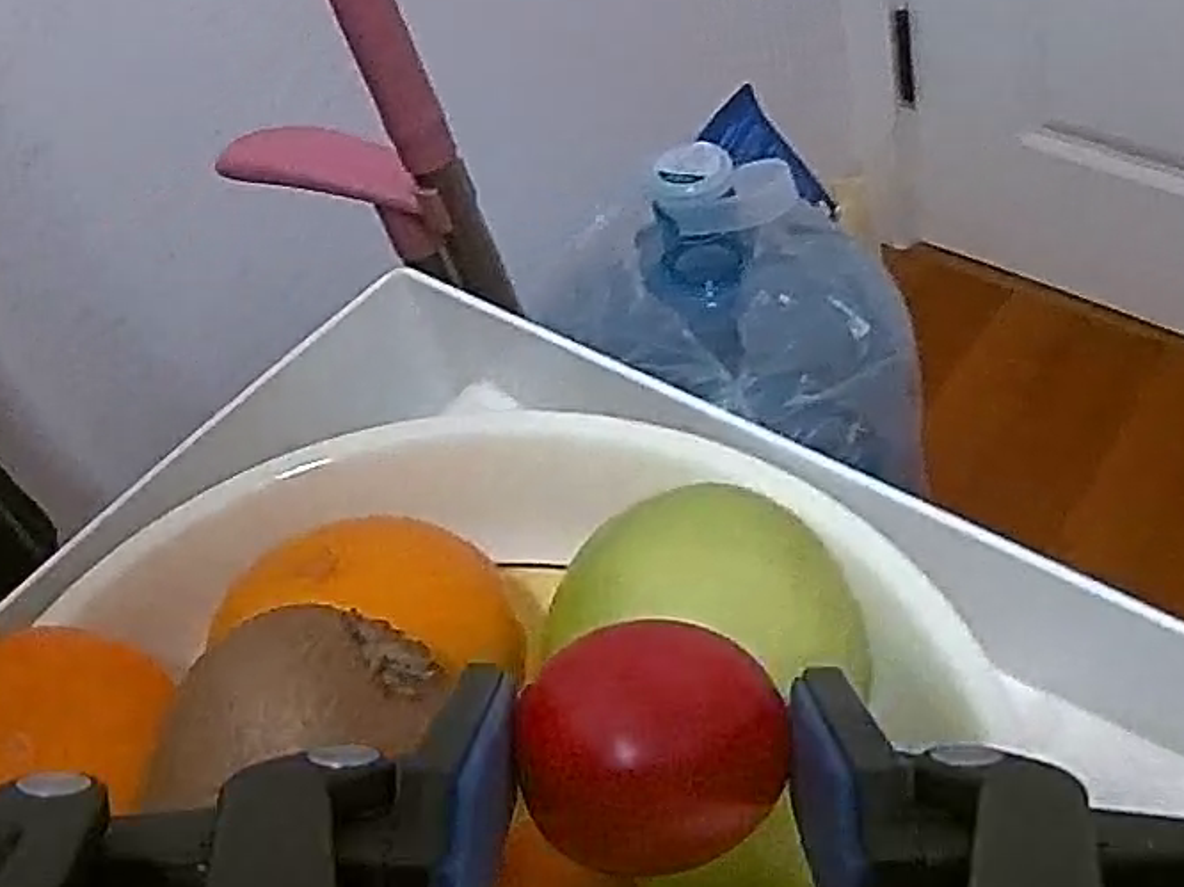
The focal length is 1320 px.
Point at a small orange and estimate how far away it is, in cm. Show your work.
Location: (411, 578)
Opposite edges: (246, 572), (516, 606)
Size in pixels = √((516 - 246)² + (606 - 572)²) = 272 px
Actual size ≈ 4.8 cm
Depth = focal length · actual size / size in pixels = 1320 · 4.8 / 272 = 23.3 cm
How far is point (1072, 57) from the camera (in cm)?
115.8
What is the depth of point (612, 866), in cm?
13.4
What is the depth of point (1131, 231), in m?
1.250
